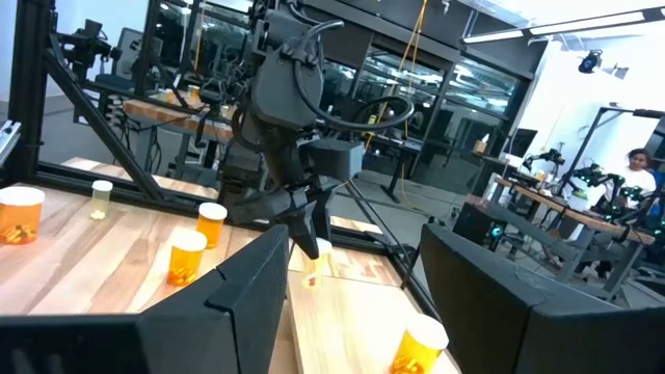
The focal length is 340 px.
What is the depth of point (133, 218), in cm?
59.5
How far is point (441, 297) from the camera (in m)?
0.092
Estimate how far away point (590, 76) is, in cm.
436.4
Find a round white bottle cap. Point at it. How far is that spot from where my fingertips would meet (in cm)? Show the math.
Where the fingertips would meet: at (363, 241), depth ≈ 10.9 cm
Round white bottle cap: at (190, 240), depth ≈ 46.5 cm
Forward = object depth - fingertip depth = 46.5 - 10.9 = 35.6 cm
Right of the fingertips ≈ -20.4 cm
Down from the fingertips ≈ 5.9 cm
Straight-line distance = √(forward² + right² + down²) = √(35.6² + (-20.4)² + 5.9²) = 41.5 cm
